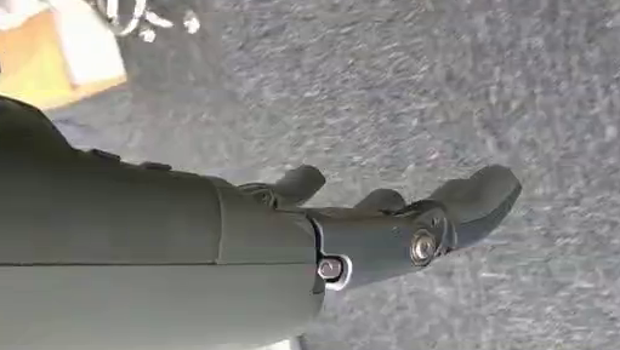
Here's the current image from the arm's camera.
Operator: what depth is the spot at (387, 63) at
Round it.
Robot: I'd say 75 centimeters.
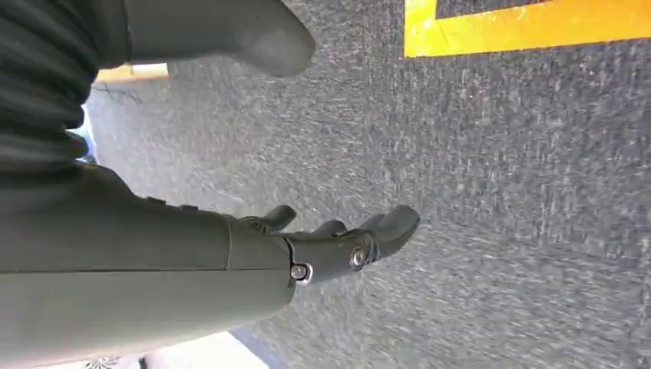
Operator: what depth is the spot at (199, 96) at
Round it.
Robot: I'd say 118 centimeters.
